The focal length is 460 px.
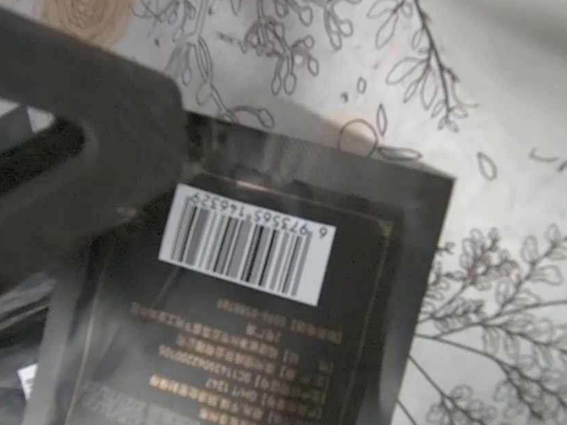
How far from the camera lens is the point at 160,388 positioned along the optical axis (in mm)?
96

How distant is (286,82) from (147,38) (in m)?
0.05

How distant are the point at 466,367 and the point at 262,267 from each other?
0.04 m

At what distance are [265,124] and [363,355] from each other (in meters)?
0.06

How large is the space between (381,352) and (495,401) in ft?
0.08

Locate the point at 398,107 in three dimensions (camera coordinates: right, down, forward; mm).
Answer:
(25, -21, 101)

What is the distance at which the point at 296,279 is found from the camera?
0.313 feet

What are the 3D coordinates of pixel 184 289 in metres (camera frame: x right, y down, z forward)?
(-0.021, 0.016, 0.098)

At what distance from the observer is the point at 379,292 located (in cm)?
9.3

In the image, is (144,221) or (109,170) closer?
(109,170)

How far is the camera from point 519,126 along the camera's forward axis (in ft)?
0.30

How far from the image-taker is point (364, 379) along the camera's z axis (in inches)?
3.59

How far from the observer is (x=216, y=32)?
12.5 centimetres

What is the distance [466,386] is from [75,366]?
0.08 metres

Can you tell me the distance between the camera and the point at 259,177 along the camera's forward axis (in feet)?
0.33

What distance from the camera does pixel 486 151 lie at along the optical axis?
92 mm

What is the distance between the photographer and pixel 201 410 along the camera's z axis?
9.4 centimetres

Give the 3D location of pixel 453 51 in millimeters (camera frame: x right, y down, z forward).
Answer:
(36, -31, 99)

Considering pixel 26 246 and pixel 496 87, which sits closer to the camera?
pixel 26 246

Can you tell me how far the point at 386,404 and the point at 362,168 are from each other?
0.05 metres

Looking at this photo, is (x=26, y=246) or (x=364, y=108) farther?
(x=364, y=108)
